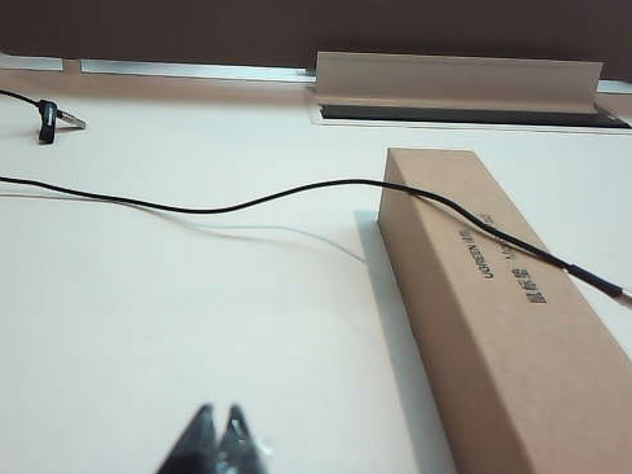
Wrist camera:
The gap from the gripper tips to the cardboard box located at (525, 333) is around 20.9cm.
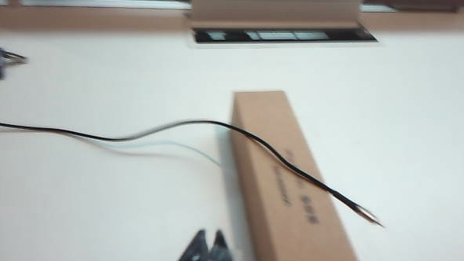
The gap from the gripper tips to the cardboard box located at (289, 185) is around 24.6cm.
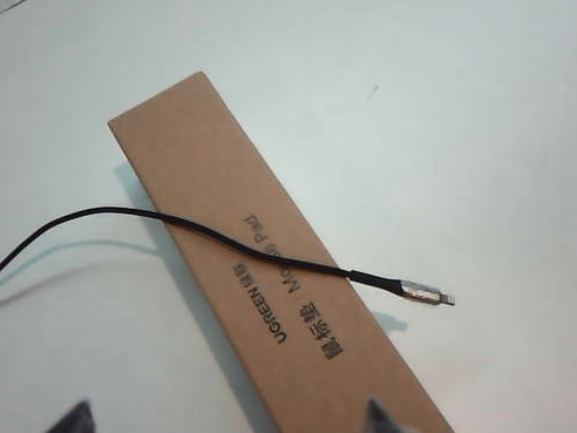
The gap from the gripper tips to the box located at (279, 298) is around 17.2cm.
